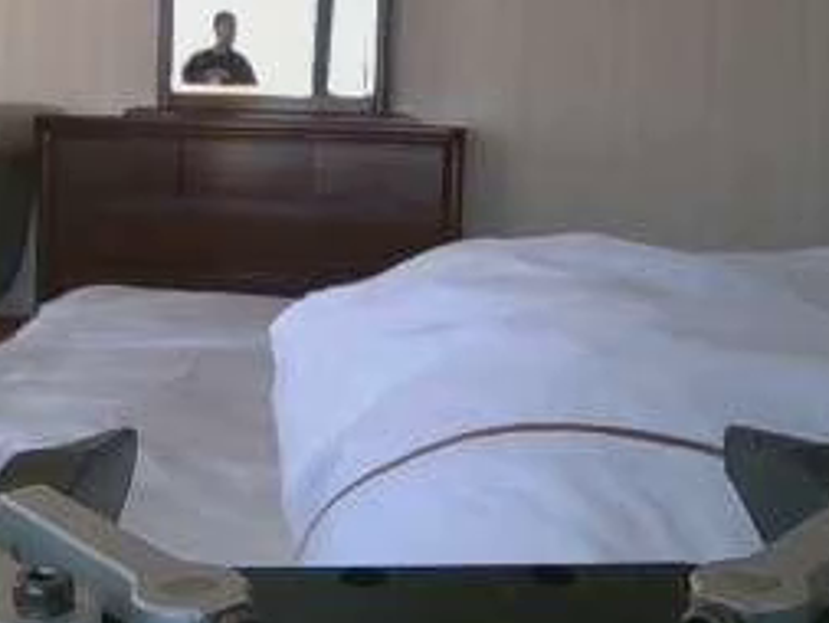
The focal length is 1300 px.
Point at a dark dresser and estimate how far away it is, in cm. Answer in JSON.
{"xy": [244, 204], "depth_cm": 347.2}
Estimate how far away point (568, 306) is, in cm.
67.1
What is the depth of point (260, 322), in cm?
172.2
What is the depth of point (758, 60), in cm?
380.7
